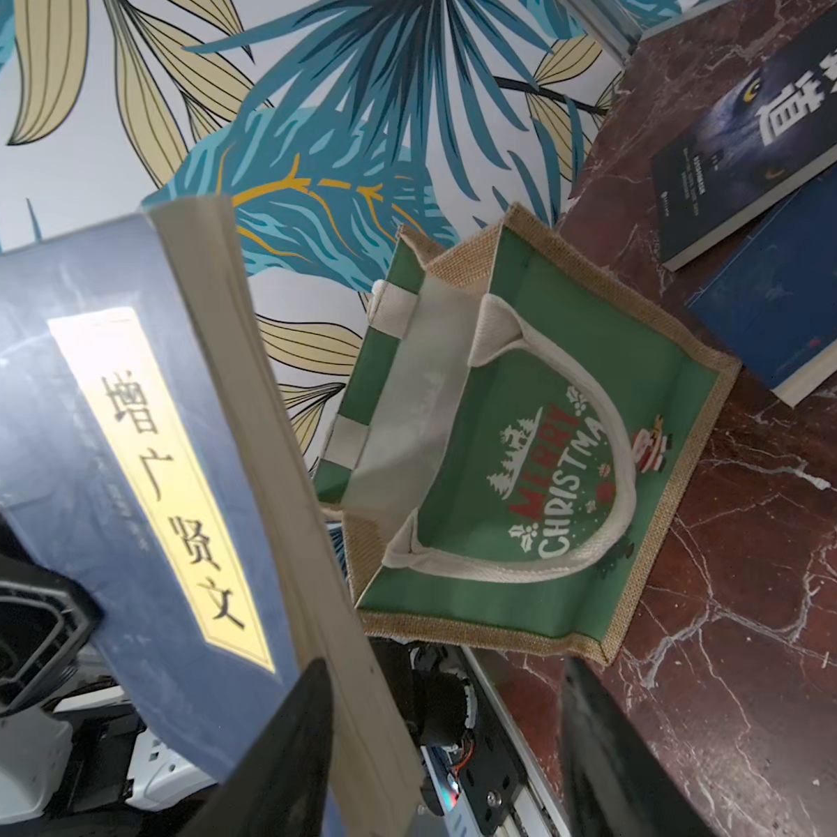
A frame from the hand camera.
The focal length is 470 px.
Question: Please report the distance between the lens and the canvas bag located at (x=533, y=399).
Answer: 31.5 cm or so.

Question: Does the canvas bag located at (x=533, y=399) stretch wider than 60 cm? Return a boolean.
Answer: false

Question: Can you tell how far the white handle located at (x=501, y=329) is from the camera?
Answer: Around 26.4 cm.

